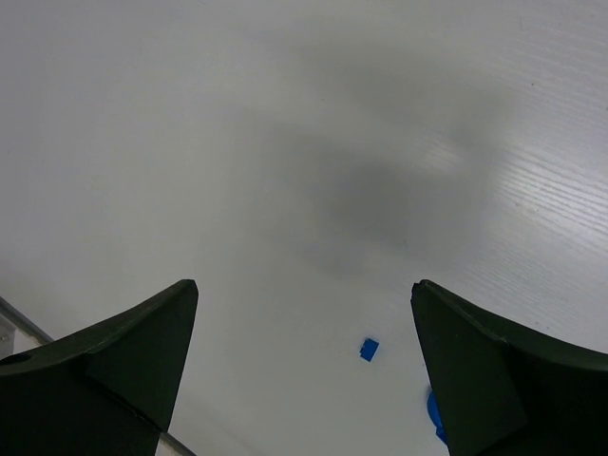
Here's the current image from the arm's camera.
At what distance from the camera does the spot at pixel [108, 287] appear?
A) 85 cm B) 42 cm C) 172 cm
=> B)
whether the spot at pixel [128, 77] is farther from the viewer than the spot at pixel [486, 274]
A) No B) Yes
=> B)
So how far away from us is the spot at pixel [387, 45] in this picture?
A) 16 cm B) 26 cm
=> B)
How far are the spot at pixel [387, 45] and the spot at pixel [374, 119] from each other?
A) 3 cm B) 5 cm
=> B)
